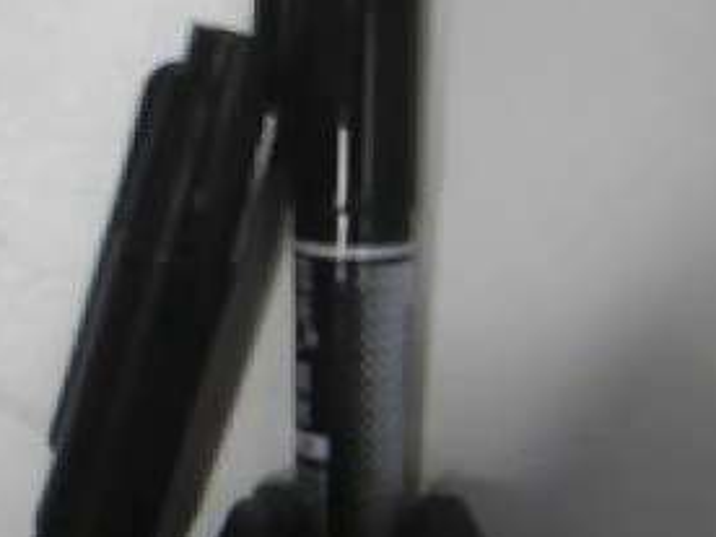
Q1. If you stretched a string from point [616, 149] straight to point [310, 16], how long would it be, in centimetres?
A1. 2.5 cm or so.

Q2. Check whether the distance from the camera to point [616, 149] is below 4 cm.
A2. No

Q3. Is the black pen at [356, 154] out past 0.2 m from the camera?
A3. No

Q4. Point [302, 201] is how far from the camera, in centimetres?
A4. It's about 10.2 cm away.

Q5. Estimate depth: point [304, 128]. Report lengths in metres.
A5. 0.100 m or so.

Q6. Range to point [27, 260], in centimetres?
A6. Close to 10.7 cm.

